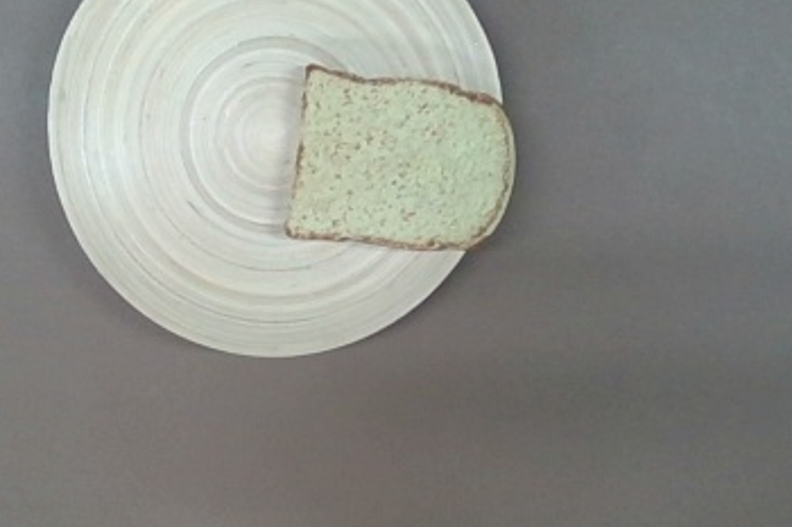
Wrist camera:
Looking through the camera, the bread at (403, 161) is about 57.8 centimetres away.
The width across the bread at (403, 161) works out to 14.2 centimetres.
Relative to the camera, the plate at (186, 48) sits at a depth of 59.8 centimetres.
